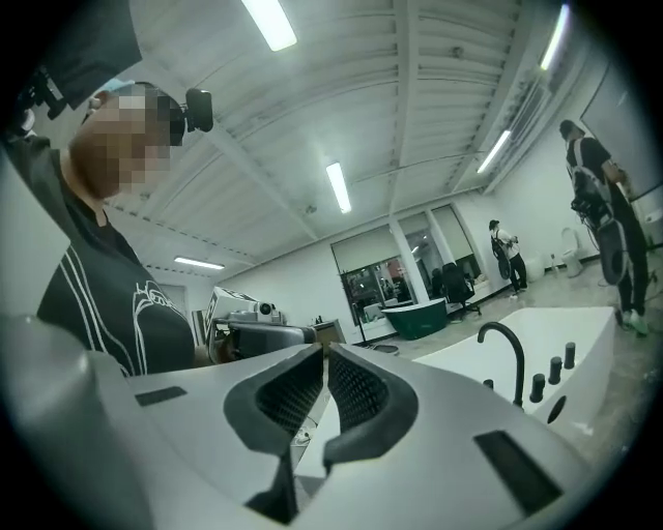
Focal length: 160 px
Any idea how far point x=262, y=274 is from point x=447, y=141, in feet? Just the number.
15.6
What distance is there between point x=224, y=275 and point x=288, y=194, in feet? Just the number.
11.0
How far away does point x=259, y=294 sit from the point where this was shot, in feet? Just the number.
12.7
Which object has the greater depth, point x=414, y=137 or point x=224, y=275?
point x=224, y=275
Given point x=447, y=141 and point x=395, y=337, return the one farther from the camera.
point x=395, y=337
